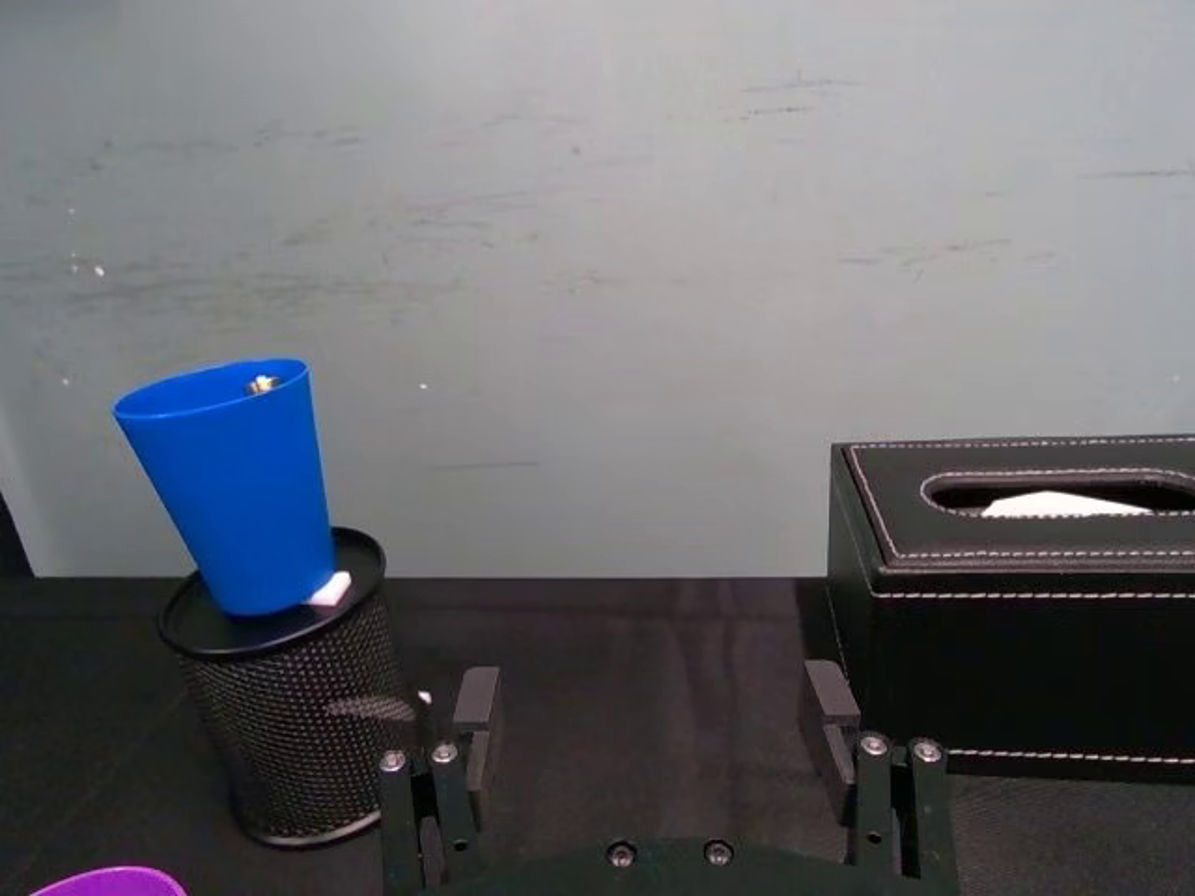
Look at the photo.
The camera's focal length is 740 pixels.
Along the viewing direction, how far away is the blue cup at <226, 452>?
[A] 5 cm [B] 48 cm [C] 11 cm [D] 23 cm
D
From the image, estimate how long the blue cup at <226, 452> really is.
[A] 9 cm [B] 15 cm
A
